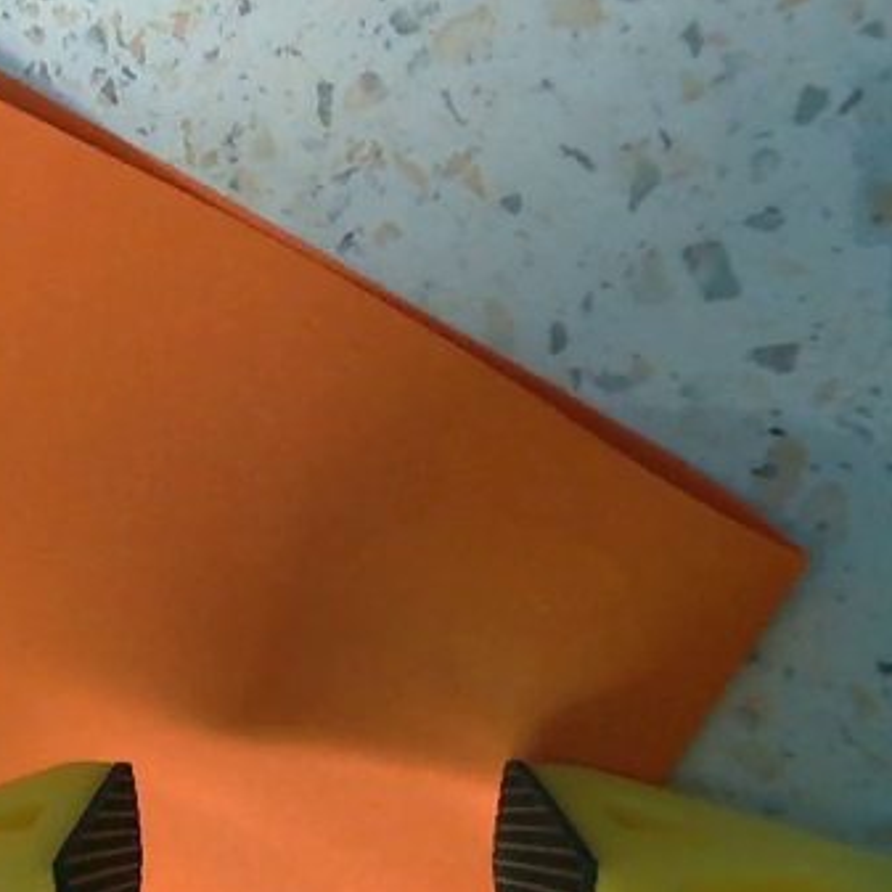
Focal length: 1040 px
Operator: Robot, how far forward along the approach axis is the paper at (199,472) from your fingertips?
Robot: Close to 22 millimetres.
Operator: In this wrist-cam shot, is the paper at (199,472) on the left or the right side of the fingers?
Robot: Left, that's it.
